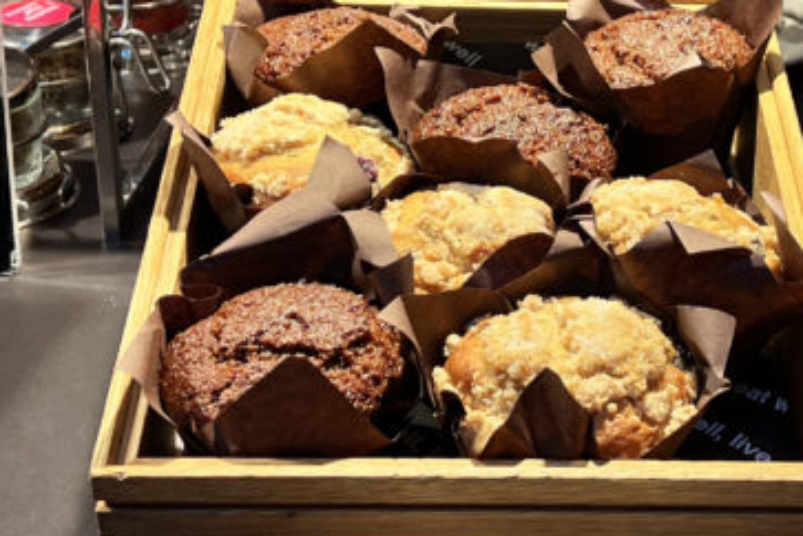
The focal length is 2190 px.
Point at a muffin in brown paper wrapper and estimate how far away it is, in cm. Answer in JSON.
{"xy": [547, 390], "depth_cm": 74.9}
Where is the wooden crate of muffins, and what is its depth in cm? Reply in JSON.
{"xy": [485, 320], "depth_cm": 82.8}
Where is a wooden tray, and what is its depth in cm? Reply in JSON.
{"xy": [492, 506], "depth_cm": 76.3}
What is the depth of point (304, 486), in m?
0.754
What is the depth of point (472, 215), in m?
0.878
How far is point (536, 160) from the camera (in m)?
0.909
